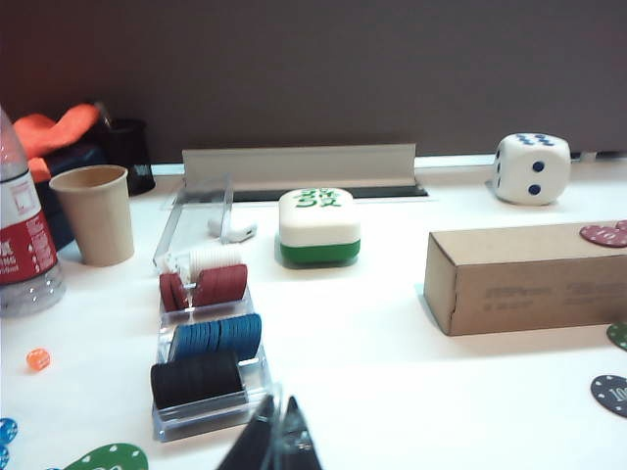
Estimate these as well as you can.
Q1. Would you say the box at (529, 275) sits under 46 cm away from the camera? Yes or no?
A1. Yes

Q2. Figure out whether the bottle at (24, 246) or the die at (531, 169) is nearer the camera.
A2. The bottle

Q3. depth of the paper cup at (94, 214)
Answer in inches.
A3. 18.0 in

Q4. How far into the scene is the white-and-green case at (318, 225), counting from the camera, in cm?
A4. 44.7 cm

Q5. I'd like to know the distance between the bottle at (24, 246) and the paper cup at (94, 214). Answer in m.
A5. 0.083 m

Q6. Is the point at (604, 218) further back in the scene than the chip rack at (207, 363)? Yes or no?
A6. Yes

